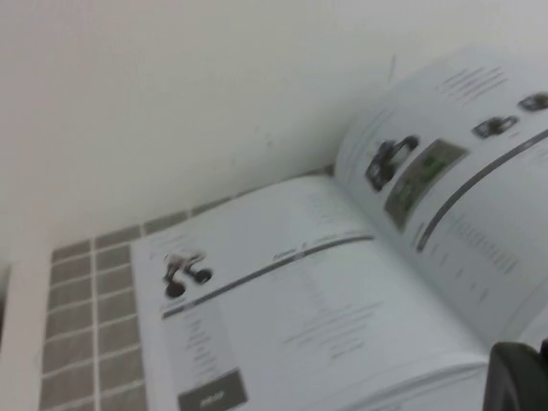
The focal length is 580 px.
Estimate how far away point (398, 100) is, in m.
0.558
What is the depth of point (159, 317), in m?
0.461
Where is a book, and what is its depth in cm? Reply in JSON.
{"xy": [338, 306], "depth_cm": 41.6}
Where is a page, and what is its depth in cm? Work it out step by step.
Pixel: (280, 316)
Edges: (145, 363), (404, 266)
Size in pixels = √((404 − 145)² + (363 − 266)²) = 277 px
Real size ≈ 20.4 cm
Depth = focal length × real size / size in pixels = 580 × 20.4 / 277 = 42.7 cm
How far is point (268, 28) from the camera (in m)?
0.515
